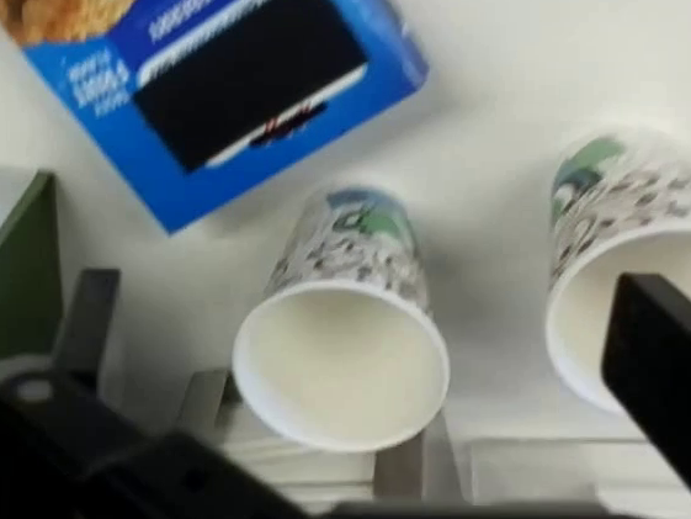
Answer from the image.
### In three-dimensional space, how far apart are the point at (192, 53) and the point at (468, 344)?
~22.7 cm

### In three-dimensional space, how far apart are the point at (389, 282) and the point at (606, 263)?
~9.6 cm

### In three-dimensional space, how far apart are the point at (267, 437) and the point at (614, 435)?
~19.3 cm

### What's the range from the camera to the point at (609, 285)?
~40.0 cm

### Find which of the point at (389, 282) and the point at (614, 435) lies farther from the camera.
The point at (614, 435)

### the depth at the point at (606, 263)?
~40.3 cm

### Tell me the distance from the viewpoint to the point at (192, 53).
~38.4 cm

